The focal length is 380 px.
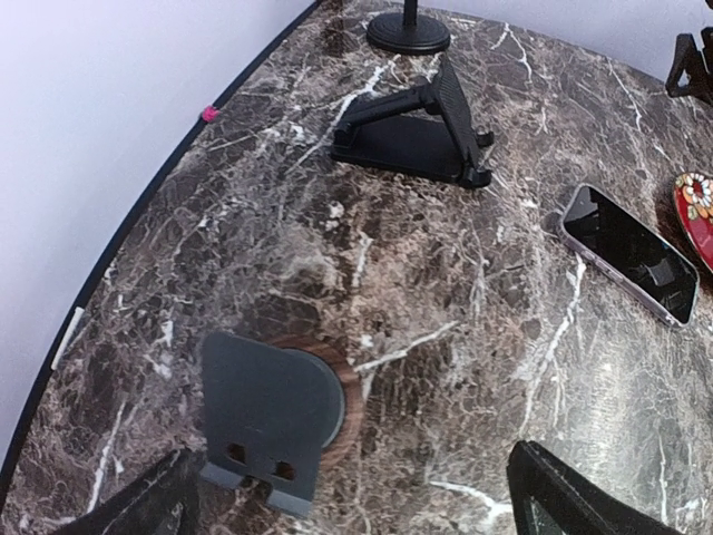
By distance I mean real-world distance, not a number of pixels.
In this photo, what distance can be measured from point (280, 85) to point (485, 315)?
1.070 feet

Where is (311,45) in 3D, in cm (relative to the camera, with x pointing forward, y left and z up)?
(43.9, 4.7, 29.1)

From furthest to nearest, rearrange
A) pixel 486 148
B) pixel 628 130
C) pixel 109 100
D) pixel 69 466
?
pixel 628 130 → pixel 486 148 → pixel 109 100 → pixel 69 466

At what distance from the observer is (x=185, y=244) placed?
290mm

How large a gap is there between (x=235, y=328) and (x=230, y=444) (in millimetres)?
87

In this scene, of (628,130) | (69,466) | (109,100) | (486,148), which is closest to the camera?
(69,466)

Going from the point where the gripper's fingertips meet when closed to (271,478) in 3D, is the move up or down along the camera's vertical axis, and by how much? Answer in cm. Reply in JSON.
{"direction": "down", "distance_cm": 6.2}

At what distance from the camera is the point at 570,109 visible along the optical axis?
1.211ft

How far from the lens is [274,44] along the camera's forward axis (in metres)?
0.45

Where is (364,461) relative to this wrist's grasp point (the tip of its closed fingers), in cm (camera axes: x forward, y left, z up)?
(11.7, -0.8, -6.2)

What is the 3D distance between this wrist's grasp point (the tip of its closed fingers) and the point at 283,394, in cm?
8.3

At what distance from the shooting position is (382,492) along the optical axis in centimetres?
19.9

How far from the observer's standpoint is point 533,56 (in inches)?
16.92

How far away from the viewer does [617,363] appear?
0.746 ft

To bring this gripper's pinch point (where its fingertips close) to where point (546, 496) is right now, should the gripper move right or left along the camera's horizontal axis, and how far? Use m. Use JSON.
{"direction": "right", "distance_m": 0.043}

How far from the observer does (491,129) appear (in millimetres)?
347

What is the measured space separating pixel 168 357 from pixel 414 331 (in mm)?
172

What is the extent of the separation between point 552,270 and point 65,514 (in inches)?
16.17

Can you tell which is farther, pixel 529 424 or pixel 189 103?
pixel 189 103

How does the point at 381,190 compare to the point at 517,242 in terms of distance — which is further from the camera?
the point at 381,190

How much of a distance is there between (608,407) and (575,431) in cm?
3.4

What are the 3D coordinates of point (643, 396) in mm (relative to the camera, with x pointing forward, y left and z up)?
(213, -219, -94)

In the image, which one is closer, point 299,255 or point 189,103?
point 299,255

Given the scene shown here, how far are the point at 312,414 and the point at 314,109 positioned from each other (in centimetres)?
30.4

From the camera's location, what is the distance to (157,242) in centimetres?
29.2

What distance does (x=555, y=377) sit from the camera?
8.95 inches

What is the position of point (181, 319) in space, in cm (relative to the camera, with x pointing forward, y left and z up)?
(25.8, 12.1, -3.7)
